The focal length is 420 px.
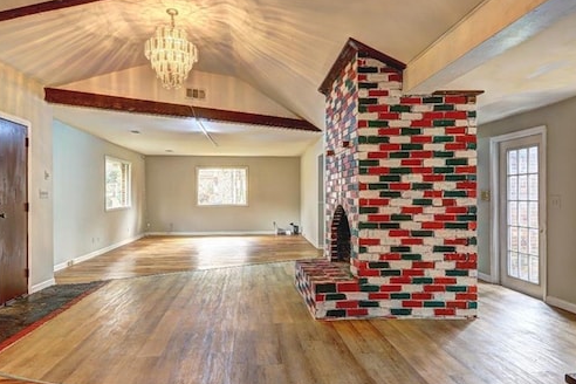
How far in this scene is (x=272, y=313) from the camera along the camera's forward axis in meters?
4.00

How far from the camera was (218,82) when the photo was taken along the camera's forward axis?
20.4 ft

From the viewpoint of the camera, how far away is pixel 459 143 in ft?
12.5

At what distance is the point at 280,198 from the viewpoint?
11974 millimetres

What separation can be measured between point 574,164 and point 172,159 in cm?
984

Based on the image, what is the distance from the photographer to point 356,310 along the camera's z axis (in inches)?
147

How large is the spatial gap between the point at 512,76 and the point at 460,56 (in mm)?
1069

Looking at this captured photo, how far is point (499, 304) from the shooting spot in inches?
170

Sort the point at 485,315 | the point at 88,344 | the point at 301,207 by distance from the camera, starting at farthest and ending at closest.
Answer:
the point at 301,207 > the point at 485,315 > the point at 88,344

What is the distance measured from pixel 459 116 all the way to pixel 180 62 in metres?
2.60

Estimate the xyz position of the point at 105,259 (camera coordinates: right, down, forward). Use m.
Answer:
(-3.26, 1.21, 7.50)

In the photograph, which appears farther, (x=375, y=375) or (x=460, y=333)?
(x=460, y=333)

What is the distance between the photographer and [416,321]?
12.1 ft

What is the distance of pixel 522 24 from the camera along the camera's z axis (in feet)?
7.25

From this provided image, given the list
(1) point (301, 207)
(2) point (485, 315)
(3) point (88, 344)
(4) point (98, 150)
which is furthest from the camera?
(1) point (301, 207)

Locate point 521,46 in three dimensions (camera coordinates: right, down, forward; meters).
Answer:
(1.64, -1.02, 2.89)

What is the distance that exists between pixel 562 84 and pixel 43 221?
5.83 metres

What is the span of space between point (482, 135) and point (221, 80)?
12.5 feet

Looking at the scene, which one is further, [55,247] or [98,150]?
[98,150]

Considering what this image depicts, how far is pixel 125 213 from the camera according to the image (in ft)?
32.7

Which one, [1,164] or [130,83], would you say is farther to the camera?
[130,83]

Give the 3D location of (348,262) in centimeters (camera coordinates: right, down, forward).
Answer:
(69, 81, 470)

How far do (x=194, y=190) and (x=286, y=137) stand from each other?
4.71 meters
